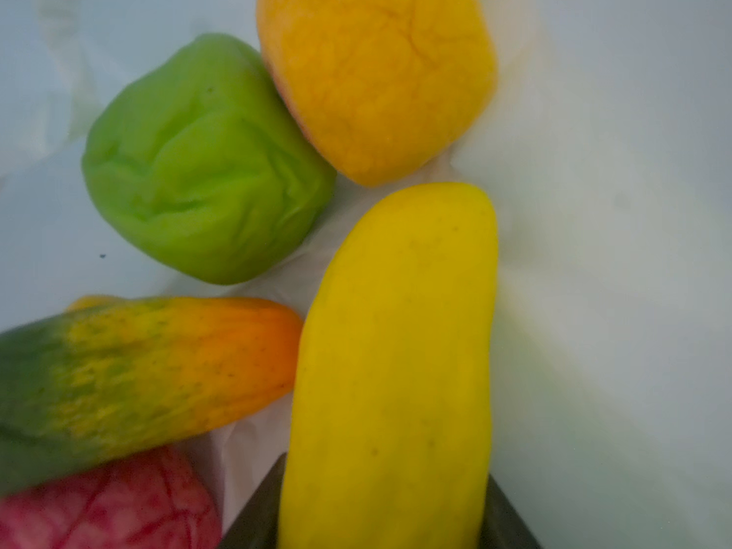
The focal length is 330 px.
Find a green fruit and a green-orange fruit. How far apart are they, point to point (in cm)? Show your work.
Green fruit: pixel (209, 181), depth: about 9.2 cm
Green-orange fruit: pixel (117, 378), depth: about 9.0 cm
Gap across the image: about 5.7 cm
Depth gap = 9.2 - 9.0 = 0.2 cm
Total distance = sqrt(gap across the image^2 + depth gap^2) = sqrt(5.7^2 + 0.2^2) = 5.7 cm
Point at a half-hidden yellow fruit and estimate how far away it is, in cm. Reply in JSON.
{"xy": [423, 322], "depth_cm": 6.9}
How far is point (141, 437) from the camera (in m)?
0.094
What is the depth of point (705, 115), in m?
0.092
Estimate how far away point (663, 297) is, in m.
0.088
